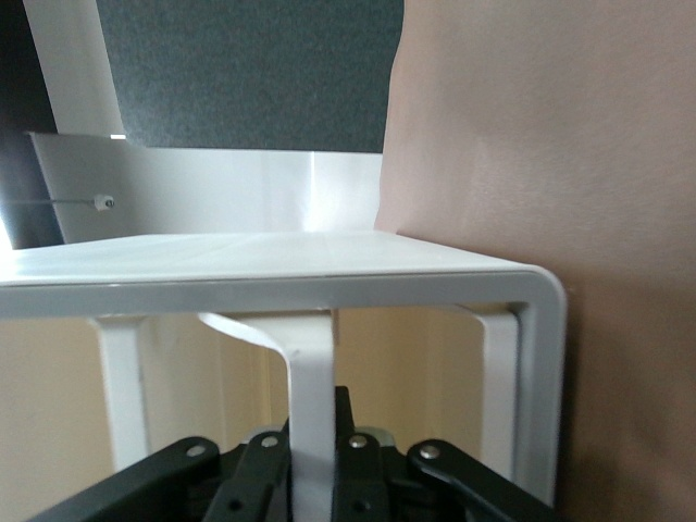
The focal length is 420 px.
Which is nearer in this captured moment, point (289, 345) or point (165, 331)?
point (289, 345)

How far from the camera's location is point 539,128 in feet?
0.58

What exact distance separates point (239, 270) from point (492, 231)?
0.456 ft

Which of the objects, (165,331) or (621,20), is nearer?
(621,20)

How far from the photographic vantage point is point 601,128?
0.14 m

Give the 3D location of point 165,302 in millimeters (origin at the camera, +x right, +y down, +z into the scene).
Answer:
(-61, 12, 138)

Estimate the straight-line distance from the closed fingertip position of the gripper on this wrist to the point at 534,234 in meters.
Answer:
0.12

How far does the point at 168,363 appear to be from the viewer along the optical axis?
174 mm

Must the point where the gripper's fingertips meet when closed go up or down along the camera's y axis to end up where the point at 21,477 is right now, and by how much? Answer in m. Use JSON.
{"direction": "down", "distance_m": 0.030}

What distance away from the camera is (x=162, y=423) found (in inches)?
6.43

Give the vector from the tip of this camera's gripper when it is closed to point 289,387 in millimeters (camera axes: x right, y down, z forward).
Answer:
(-7, -28, -46)

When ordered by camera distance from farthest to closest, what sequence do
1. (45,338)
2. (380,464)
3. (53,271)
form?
(45,338) > (53,271) > (380,464)

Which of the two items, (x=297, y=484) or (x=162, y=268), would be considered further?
(x=162, y=268)

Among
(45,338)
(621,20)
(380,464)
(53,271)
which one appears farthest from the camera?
(45,338)

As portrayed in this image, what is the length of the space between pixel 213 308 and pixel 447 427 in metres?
0.14

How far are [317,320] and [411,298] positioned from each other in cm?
3.3

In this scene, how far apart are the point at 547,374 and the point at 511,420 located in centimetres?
2.2

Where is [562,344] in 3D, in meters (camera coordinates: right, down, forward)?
(0.074, 0.028, 0.148)

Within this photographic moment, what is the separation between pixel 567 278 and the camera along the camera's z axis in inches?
6.21

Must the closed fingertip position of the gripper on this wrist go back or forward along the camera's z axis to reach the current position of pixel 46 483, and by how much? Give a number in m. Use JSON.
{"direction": "forward", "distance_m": 0.026}

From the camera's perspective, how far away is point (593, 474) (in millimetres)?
141

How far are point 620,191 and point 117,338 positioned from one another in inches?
6.70

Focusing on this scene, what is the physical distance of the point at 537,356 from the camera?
0.15 metres

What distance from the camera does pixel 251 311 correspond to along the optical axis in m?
0.14

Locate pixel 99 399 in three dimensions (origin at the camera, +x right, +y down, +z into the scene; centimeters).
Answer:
(-12.2, 6.5, 20.2)

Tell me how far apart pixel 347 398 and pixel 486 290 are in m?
0.06

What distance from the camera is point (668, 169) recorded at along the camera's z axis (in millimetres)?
112
